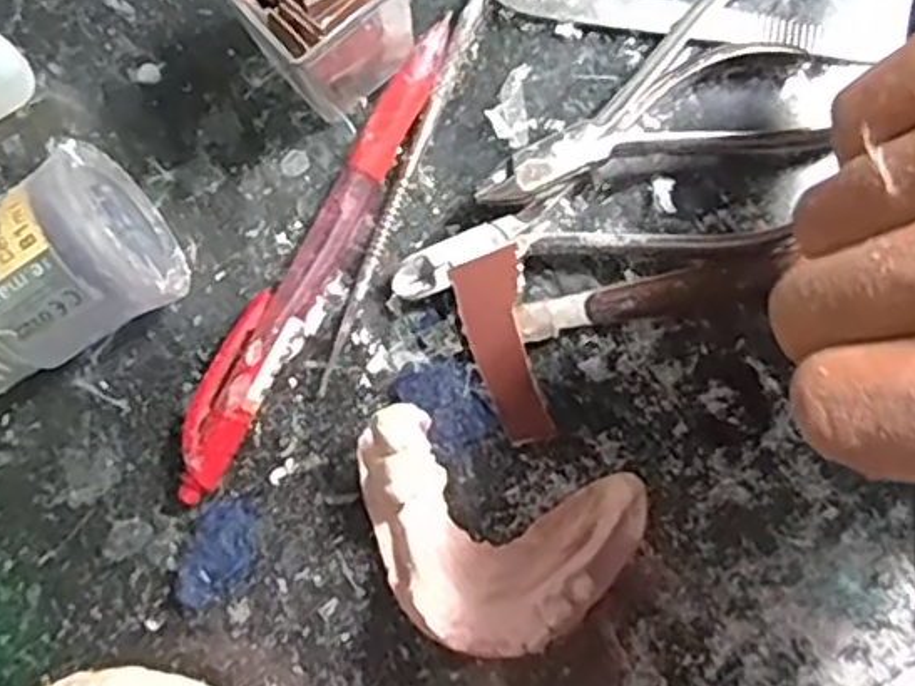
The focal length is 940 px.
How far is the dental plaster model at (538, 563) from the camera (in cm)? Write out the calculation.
Edges: (365, 508), (648, 508)
Real size parallel to the image plane ≈ 6.7 cm
Size in the image = 648 - 365 = 283 px
Distance = focal length * real size / size in the image = 940 * 6.7 / 283 = 22.3 cm
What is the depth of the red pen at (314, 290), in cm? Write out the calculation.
Edges: (447, 49), (179, 482)
Real size parallel to the image plane ≈ 13.3 cm
Size in the image = sqrt((447 - 179)^2 + (482 - 49)^2) = 509 px
Distance = focal length * real size / size in the image = 940 * 13.3 / 509 = 24.6 cm
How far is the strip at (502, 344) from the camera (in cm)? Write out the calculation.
Edges: (481, 256), (522, 444)
Real size parallel to the image plane ≈ 4.9 cm
Size in the image = sqrt((522 - 481)^2 + (444 - 256)^2) = 192 px
Distance = focal length * real size / size in the image = 940 * 4.9 / 192 = 24.0 cm
